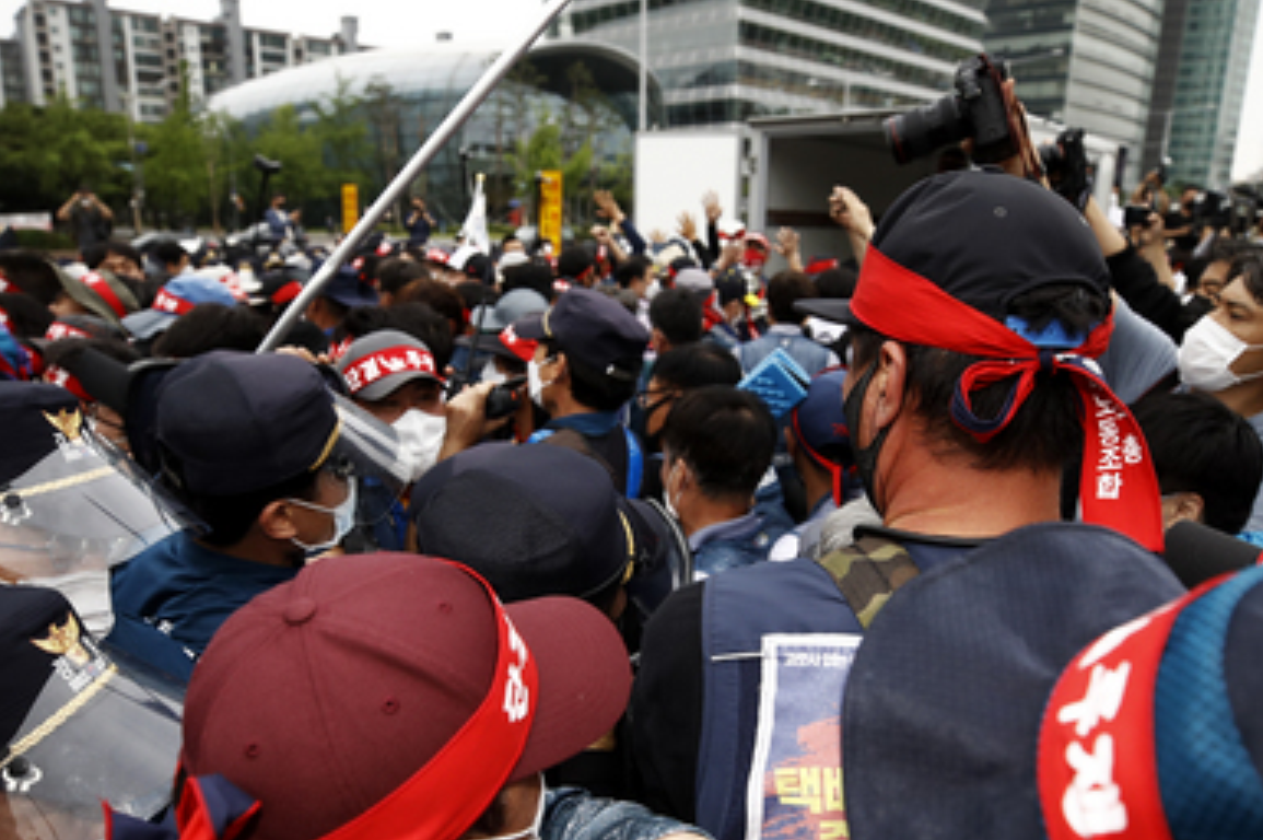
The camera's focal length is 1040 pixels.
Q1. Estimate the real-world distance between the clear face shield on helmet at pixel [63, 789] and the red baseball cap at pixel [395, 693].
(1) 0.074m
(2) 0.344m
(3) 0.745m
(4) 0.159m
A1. 2

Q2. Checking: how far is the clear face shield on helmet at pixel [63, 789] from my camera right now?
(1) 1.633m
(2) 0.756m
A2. 2

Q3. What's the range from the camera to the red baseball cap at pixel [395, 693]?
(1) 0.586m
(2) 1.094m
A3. 1

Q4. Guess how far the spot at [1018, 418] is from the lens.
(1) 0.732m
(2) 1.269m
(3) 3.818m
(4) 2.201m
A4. 1

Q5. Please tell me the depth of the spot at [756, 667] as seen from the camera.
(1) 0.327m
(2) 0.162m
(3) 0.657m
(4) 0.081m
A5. 3

